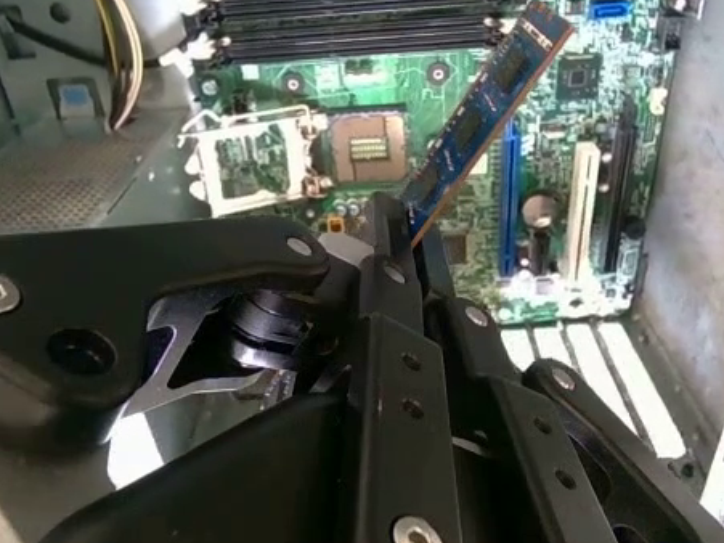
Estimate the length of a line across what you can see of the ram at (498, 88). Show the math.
Real size ~ 5.4 cm
Endpoints: (409, 210), (555, 12)
Apparent size = sqrt((555 - 409)**2 + (210 - 12)**2) = 246 px
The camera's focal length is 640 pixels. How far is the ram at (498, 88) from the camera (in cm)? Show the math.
Distance from the camera = focal length * real size / apparent size = 640 * 5.4 / 246 = 14.0 cm
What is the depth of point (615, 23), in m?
0.311
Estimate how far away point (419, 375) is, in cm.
9.0
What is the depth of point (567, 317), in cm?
40.8
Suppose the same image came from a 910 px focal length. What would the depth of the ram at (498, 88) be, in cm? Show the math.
Distance from the camera = focal length * real size / apparent size = 910 * 5.4 / 246 = 20.0 cm
